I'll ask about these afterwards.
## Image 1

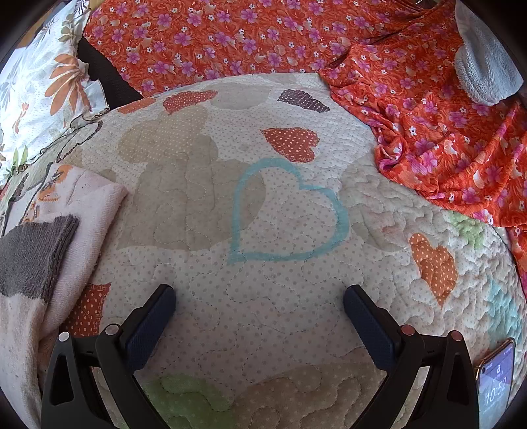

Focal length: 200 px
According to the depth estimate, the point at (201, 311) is 10 cm from the camera.
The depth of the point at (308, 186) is 15 cm.
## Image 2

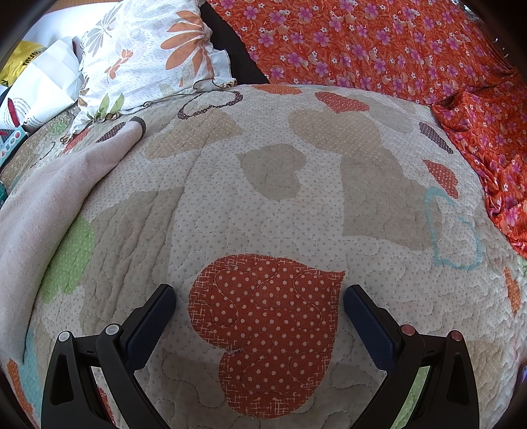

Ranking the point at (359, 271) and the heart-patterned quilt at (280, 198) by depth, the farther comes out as the heart-patterned quilt at (280, 198).
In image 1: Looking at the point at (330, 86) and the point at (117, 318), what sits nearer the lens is the point at (117, 318).
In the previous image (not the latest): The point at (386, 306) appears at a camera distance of 10 cm.
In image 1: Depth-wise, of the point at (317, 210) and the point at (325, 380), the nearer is the point at (325, 380).
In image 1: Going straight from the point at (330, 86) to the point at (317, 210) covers 32 cm.
